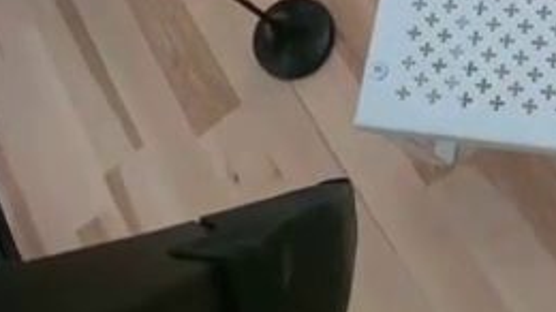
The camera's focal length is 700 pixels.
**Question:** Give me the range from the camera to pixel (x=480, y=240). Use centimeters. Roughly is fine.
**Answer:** Around 46 cm.

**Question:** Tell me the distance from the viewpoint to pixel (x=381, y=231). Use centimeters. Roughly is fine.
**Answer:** It's 50 cm away.

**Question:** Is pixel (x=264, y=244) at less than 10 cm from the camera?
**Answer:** Yes

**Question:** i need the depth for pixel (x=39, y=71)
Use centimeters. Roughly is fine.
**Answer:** It's roughly 69 cm from the lens.

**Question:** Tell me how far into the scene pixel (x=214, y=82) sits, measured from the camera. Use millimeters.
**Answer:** Somewhere near 592 mm.

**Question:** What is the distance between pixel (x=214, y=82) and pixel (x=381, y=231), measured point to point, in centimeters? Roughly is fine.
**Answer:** ~19 cm

